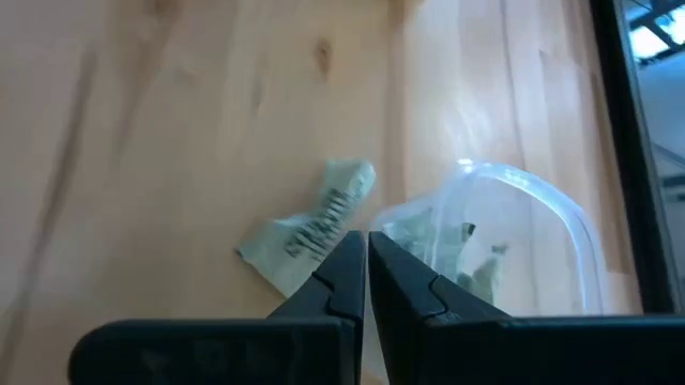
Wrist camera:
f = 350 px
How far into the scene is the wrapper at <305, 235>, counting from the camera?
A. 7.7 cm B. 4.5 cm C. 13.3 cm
C. 13.3 cm
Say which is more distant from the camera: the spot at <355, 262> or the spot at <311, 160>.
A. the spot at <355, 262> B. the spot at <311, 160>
B. the spot at <311, 160>
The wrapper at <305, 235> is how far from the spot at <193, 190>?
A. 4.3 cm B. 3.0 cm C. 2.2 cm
A. 4.3 cm
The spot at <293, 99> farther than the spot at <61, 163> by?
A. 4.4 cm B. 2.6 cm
A. 4.4 cm
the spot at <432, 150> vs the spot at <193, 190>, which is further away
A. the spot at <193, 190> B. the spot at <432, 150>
B. the spot at <432, 150>
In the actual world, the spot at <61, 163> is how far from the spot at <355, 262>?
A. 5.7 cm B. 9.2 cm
B. 9.2 cm
